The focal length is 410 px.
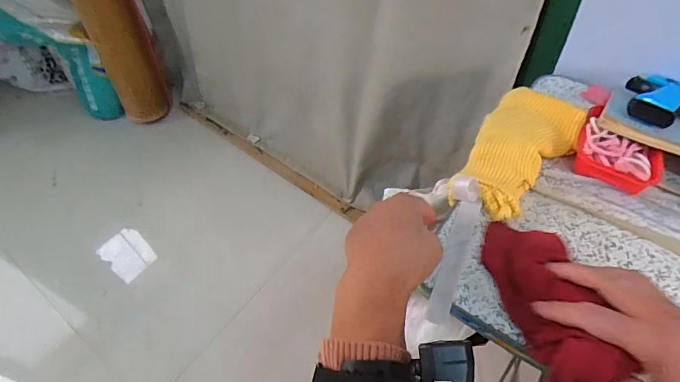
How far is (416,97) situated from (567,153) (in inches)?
12.45

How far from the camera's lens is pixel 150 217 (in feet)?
3.441

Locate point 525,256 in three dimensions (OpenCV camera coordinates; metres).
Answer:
(0.170, 0.060, 0.380)

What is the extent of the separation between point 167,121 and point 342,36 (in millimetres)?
794

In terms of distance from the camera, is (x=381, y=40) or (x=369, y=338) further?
(x=381, y=40)

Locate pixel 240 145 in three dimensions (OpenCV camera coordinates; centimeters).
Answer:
(-28.9, -13.2, 119.6)

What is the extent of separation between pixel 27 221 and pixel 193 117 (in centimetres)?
52.8

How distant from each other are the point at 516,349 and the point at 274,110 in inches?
32.69

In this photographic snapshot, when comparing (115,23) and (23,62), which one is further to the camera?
(23,62)

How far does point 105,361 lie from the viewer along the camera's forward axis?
89.2cm

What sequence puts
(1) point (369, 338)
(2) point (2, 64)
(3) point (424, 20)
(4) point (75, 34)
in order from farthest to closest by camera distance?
1. (2) point (2, 64)
2. (4) point (75, 34)
3. (3) point (424, 20)
4. (1) point (369, 338)

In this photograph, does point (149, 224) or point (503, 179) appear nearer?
point (503, 179)

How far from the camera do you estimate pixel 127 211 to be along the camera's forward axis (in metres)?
1.117

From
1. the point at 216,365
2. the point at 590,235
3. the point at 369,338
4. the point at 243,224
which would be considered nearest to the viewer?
the point at 369,338

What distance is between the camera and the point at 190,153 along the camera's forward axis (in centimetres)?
131.3

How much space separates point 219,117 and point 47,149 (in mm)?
478

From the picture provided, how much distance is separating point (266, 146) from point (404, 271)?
3.017 feet

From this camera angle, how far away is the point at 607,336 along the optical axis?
11.63 inches

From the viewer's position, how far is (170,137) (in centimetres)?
130.5

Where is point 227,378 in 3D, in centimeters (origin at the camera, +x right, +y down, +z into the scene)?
(-22.2, 37.2, 81.8)

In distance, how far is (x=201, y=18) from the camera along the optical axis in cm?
100.8

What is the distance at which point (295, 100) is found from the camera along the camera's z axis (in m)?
0.968

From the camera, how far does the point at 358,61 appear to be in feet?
2.477
